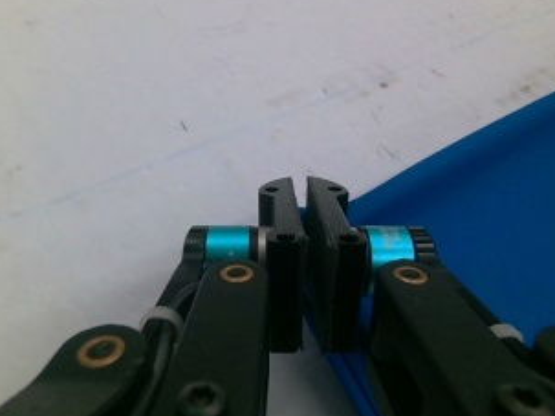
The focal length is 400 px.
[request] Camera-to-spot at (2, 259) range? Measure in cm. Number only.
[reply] 11.6
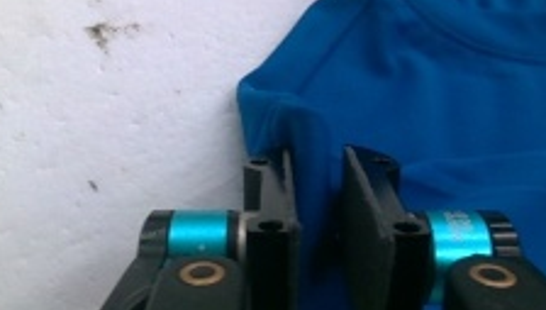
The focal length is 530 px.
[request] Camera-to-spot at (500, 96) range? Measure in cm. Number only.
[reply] 14.7
